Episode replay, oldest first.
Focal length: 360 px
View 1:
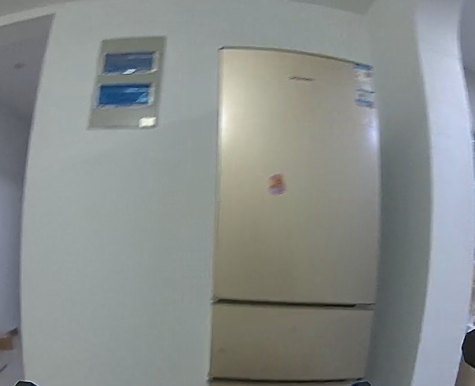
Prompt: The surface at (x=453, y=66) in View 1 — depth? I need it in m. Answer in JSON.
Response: {"value_m": 1.27}

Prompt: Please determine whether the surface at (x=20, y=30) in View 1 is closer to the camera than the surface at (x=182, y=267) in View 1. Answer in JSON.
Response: {"value": false}

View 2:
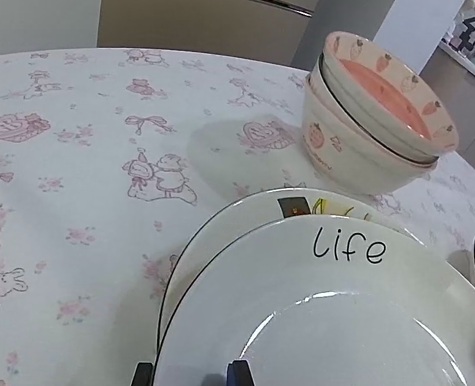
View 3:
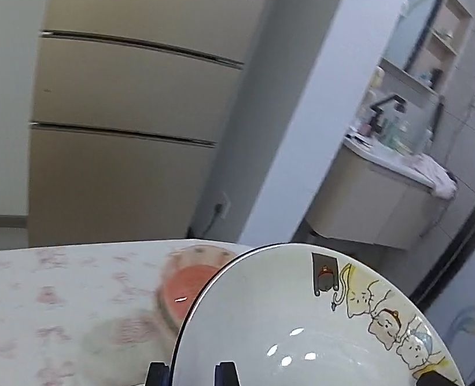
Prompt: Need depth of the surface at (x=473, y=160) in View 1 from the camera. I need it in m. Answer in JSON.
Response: {"value_m": 1.22}

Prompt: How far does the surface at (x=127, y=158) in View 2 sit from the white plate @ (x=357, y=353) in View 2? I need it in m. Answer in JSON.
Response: {"value_m": 0.18}

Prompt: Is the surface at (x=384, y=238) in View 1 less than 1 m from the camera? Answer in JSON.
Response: {"value": false}

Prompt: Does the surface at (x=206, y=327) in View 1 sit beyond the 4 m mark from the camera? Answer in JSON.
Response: {"value": false}

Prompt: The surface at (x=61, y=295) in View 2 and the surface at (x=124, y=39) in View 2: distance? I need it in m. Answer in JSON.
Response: {"value_m": 0.83}

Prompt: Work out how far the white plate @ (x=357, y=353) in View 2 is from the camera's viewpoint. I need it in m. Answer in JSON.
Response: {"value_m": 0.16}

